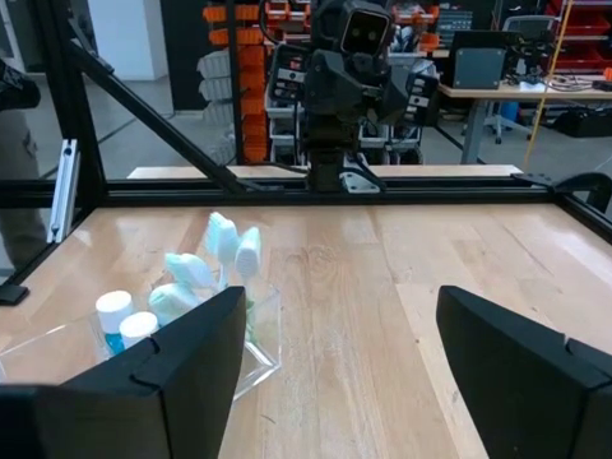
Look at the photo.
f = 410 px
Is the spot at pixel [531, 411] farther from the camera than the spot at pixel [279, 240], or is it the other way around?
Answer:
spot at pixel [279, 240]
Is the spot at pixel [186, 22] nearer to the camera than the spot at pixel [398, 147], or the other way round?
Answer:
spot at pixel [398, 147]
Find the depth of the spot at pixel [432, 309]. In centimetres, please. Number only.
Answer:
41.4
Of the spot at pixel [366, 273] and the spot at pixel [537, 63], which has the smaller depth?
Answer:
spot at pixel [366, 273]
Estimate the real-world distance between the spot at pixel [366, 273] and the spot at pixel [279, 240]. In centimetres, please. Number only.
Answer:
12.9
